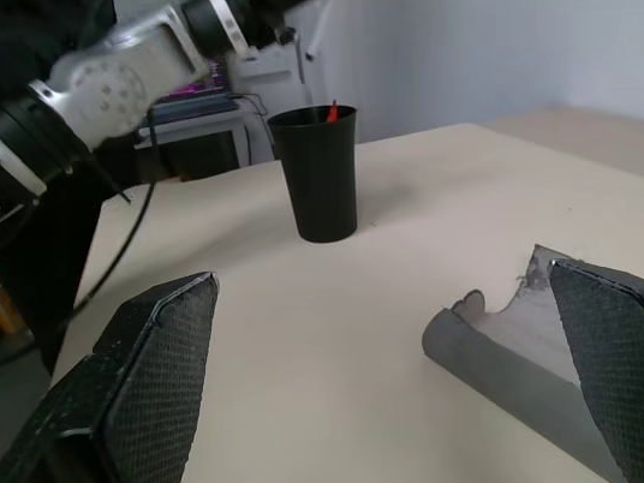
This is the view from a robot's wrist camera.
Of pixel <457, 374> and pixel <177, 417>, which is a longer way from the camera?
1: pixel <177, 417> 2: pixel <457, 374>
2: pixel <457, 374>
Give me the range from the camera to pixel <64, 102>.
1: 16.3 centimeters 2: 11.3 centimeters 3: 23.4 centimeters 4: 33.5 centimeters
4: 33.5 centimeters
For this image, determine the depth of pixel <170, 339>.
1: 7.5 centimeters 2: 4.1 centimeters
1: 7.5 centimeters
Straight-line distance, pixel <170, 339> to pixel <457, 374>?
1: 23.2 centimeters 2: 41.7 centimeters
1: 23.2 centimeters
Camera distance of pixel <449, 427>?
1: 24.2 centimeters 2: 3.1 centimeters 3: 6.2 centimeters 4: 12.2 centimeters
1: 24.2 centimeters
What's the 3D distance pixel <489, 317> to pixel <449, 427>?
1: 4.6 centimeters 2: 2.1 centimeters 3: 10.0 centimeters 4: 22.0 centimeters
3: 10.0 centimeters
